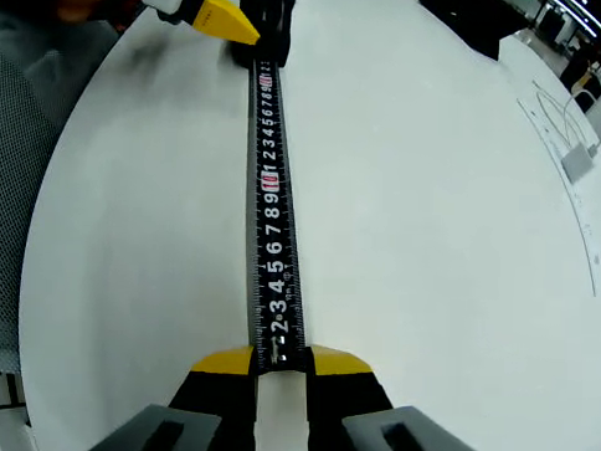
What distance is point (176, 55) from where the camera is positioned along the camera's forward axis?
0.215 m

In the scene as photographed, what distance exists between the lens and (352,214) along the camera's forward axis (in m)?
0.159

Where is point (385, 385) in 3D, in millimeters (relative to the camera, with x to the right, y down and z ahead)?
(49, 88, 122)

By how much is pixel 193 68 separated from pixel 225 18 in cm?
9.1

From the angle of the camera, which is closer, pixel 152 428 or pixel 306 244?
pixel 152 428

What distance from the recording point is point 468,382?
12.4 cm

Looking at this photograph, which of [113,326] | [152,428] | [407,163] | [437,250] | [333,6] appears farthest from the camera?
[333,6]

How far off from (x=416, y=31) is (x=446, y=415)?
1.495 feet

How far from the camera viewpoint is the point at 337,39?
0.803ft

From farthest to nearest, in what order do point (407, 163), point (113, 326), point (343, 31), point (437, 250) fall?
point (343, 31) → point (407, 163) → point (437, 250) → point (113, 326)

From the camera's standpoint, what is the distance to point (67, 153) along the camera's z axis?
15.9cm

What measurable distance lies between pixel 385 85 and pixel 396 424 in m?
0.252

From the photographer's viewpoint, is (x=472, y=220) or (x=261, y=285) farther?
(x=472, y=220)

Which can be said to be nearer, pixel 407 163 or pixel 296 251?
pixel 296 251

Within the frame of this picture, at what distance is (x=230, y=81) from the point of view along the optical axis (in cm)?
19.9

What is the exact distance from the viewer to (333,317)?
0.442 ft

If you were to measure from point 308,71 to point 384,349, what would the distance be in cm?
22.7

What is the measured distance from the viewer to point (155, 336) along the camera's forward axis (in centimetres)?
12.0

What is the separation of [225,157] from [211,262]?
0.072 metres

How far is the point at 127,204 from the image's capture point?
14.7 centimetres

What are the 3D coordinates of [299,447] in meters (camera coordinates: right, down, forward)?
(0.004, 0.119, 0.105)

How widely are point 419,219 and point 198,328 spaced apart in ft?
0.491

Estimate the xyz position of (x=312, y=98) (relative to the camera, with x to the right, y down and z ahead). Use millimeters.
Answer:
(11, -102, 196)
